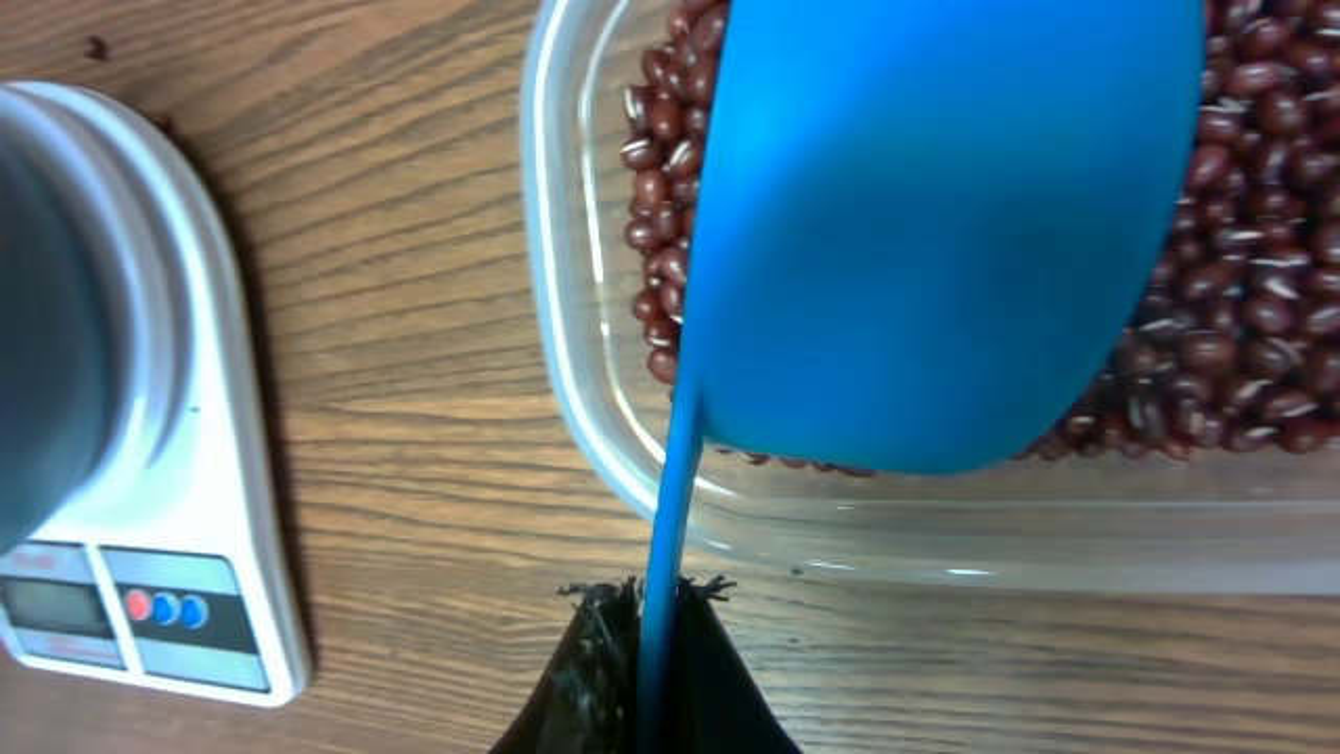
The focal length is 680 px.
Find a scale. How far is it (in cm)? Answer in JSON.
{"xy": [147, 593], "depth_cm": 24.4}
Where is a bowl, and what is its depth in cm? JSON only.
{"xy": [1221, 522], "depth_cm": 15.3}
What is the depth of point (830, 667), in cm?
18.8
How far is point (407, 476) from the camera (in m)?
0.22
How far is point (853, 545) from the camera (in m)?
0.18
